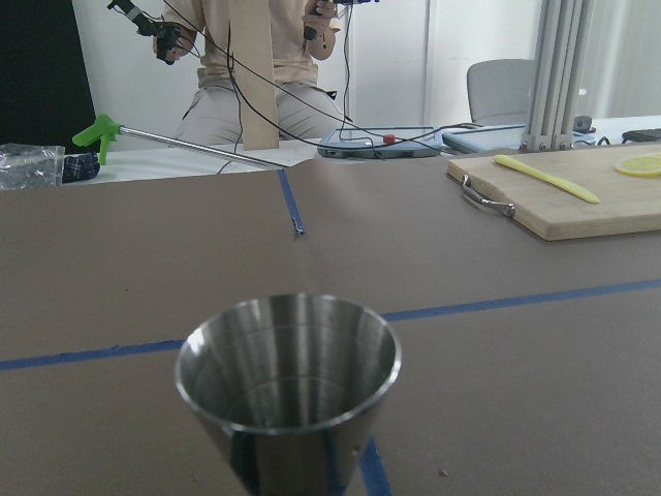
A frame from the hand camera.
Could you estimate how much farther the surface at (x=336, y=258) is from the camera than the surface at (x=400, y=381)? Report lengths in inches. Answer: around 5.7 inches
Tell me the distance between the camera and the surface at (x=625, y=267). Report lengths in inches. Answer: around 14.9 inches
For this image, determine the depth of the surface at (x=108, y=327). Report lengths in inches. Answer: around 12.8 inches
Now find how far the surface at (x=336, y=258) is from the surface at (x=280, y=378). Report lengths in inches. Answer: around 11.2 inches
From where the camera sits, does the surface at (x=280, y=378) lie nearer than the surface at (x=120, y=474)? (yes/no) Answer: yes
